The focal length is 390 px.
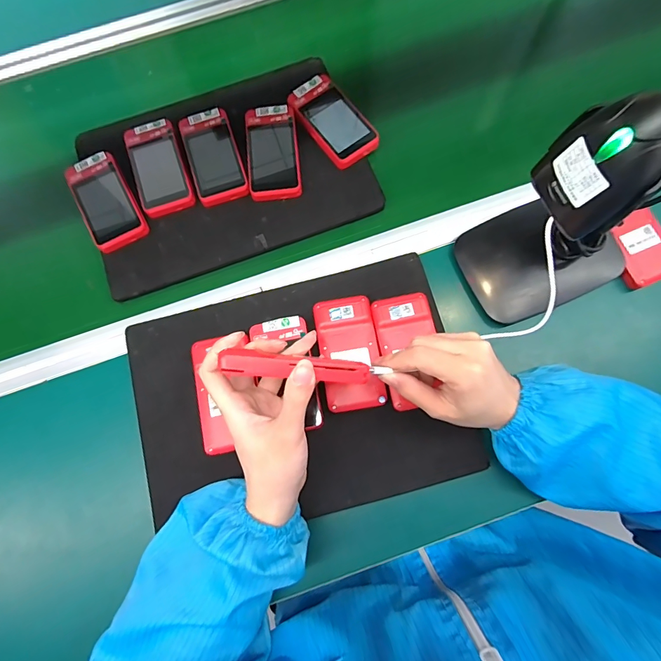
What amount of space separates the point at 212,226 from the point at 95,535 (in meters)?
0.372

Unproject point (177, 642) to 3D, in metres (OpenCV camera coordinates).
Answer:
(-0.128, 0.260, 0.316)

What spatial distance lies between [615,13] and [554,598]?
0.880 meters

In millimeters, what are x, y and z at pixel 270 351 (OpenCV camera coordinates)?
(-54, 19, 350)

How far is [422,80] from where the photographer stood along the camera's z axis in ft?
2.999

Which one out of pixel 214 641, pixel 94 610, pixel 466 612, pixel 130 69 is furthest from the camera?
pixel 130 69

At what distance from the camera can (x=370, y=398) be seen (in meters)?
0.403

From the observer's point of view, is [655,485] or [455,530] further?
[455,530]

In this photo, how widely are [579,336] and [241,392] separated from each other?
36.7 cm

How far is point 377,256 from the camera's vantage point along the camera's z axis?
0.467m

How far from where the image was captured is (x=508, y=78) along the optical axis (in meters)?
0.900

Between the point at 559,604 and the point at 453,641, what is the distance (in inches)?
3.27

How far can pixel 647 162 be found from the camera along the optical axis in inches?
9.53

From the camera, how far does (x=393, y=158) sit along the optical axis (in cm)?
102.6

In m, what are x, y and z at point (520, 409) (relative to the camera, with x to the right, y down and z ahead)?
(0.170, 0.071, 0.348)

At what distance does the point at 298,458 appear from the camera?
0.999 ft

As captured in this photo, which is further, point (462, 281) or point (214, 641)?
point (462, 281)

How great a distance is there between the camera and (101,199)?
47.8 cm

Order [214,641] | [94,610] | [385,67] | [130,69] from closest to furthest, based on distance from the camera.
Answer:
1. [214,641]
2. [94,610]
3. [385,67]
4. [130,69]

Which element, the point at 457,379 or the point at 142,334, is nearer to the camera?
the point at 457,379

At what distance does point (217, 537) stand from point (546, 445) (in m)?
0.286

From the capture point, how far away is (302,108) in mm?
500

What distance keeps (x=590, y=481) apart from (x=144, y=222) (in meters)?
0.550
